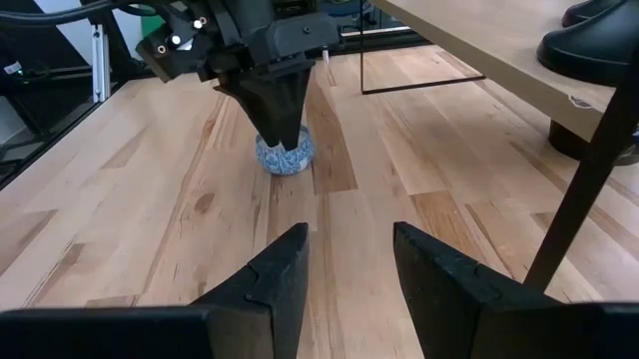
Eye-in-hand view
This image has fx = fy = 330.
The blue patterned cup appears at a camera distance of 33.2 cm.
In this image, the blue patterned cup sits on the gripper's left.
